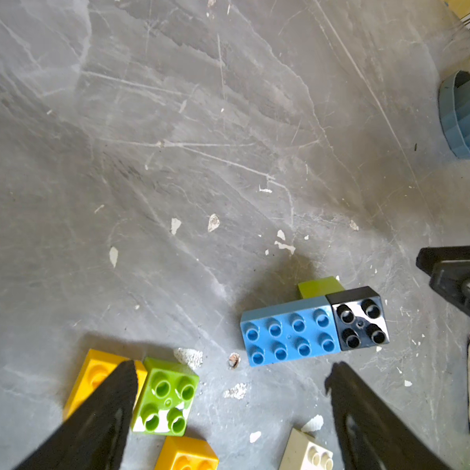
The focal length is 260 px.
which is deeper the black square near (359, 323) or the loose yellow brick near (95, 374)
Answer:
The black square is further away.
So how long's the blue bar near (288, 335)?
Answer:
About 6.1 cm.
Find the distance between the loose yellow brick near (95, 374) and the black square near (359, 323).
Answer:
I'd say 16.3 cm.
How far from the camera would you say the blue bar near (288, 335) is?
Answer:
Its depth is about 17.9 cm.
